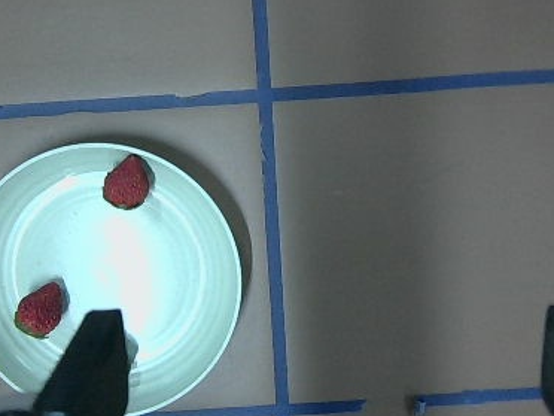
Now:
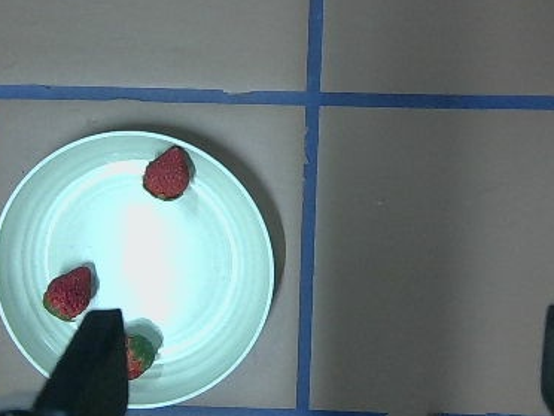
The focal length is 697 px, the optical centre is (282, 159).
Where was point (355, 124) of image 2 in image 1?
[308, 117]
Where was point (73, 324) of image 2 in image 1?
[48, 339]
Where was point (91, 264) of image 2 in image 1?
[60, 279]
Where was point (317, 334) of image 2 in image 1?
[291, 328]
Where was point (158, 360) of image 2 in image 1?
[135, 368]
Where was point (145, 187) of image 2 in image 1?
[105, 198]
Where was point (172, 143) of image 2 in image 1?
[128, 152]
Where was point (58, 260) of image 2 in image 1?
[26, 278]
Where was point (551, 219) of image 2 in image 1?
[509, 194]
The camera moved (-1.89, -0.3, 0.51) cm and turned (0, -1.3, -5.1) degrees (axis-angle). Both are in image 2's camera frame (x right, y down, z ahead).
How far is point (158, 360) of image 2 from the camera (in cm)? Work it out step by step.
Same point in image 1: (135, 368)
Lens distortion: small
Without the rotation = (135, 368) rotated by (0, 1.3, 5.1) degrees = (134, 354)
Parallax in x = 134 - 158 = -24 px
Pixels from centre = 134 - 282 = -148 px
Depth = (focal length * move right - pixels from centre * move ahead) / parallax = (697 * (-1.89) - (-148) * 0.51) / (-24) = (-1317.33 - (-75.48)) / (-24) = -1241.85 / (-24) = 51.7 cm
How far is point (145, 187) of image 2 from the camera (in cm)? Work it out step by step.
Same point in image 1: (105, 198)
Lens distortion: small
Without the rotation = (105, 198) rotated by (0, 1.3, 5.1) degrees = (119, 183)
Parallax in x = 119 - 145 = -26 px
Pixels from centre = 119 - 282 = -163 px
Depth = (focal length * move right - pixels from centre * move ahead) / parallax = (697 * (-1.89) - (-163) * 0.51) / (-26) = (-1317.33 - (-83.13)) / (-26) = -1234.2 / (-26) = 47.5 cm
